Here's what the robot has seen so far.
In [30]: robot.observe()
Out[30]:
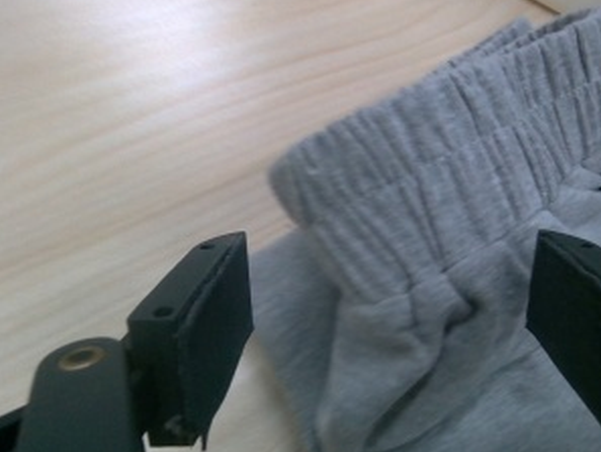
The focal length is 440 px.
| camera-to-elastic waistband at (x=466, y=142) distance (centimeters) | 11.8 |
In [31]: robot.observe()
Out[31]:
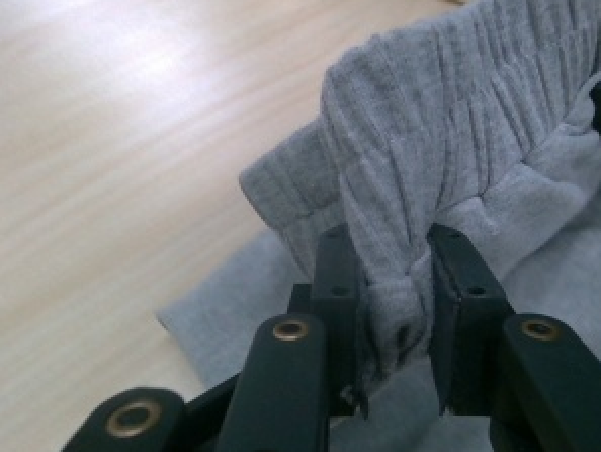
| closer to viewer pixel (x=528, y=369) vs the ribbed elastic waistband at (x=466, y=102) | pixel (x=528, y=369) |
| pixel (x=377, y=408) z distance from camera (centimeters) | 15.5 |
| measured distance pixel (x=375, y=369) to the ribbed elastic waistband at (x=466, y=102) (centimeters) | 7.3 |
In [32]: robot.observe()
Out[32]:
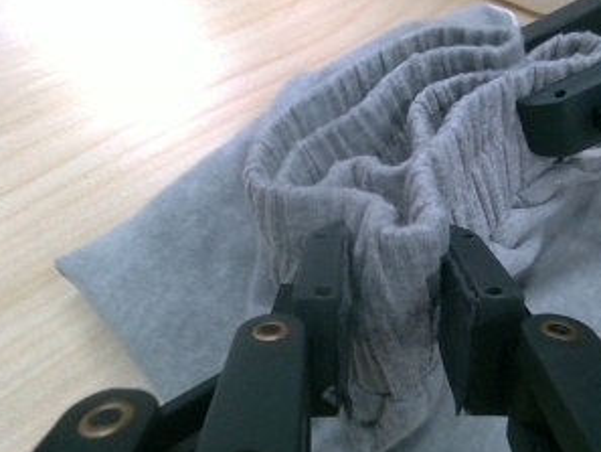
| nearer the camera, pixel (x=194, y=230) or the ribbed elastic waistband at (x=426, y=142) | ribbed elastic waistband at (x=426, y=142) |
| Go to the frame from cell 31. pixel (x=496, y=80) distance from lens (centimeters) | 11.3 |
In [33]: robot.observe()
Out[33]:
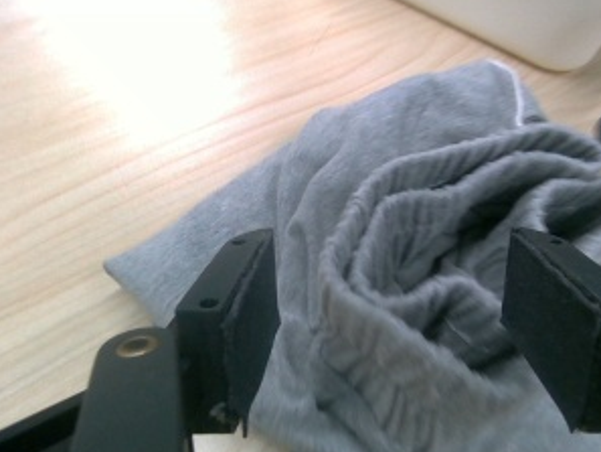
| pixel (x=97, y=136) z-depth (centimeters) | 23.5 |
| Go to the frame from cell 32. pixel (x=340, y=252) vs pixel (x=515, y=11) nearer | pixel (x=340, y=252) |
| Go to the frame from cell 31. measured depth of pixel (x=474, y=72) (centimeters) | 10.7 |
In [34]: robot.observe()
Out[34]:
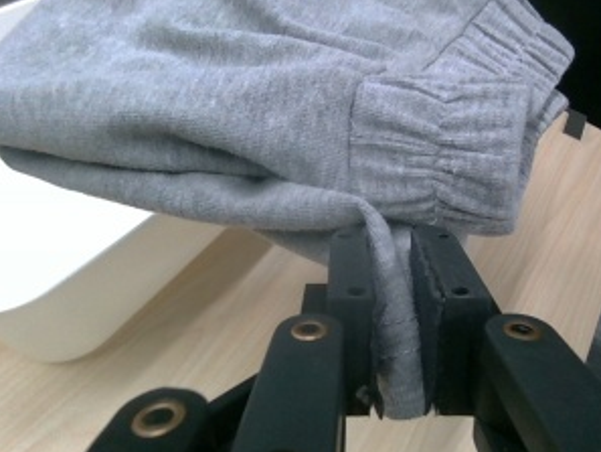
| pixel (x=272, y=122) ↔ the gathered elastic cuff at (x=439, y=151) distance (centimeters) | 4.6 |
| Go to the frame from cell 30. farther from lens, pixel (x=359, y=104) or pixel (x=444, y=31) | pixel (x=444, y=31) |
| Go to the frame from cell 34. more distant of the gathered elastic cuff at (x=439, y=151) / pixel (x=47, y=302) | pixel (x=47, y=302) |
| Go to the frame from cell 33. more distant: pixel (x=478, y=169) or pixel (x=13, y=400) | pixel (x=13, y=400) |
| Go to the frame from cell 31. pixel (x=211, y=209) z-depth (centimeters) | 21.5 |
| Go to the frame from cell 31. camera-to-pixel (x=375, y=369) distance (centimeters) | 9.4 |
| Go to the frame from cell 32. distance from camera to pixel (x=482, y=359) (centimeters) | 7.2 |
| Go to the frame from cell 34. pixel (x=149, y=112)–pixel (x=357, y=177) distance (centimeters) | 5.9 |
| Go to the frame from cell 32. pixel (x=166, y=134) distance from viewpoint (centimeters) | 21.0 |
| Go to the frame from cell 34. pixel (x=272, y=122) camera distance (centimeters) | 12.0 |
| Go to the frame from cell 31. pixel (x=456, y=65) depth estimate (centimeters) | 10.3 |
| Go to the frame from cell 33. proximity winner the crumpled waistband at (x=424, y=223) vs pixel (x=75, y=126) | crumpled waistband at (x=424, y=223) |
